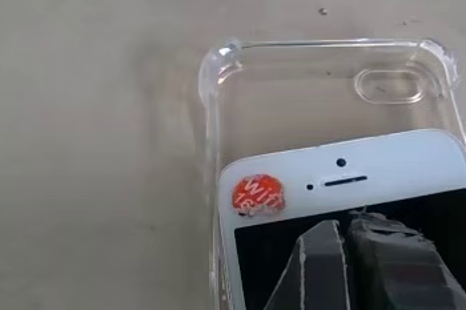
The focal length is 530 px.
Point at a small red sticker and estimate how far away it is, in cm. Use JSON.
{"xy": [260, 194], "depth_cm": 11.1}
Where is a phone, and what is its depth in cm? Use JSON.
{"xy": [413, 176], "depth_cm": 11.4}
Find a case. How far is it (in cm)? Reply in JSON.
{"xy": [274, 96], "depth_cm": 12.5}
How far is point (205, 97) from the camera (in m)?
0.125
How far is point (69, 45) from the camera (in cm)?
12.9
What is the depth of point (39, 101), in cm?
12.3
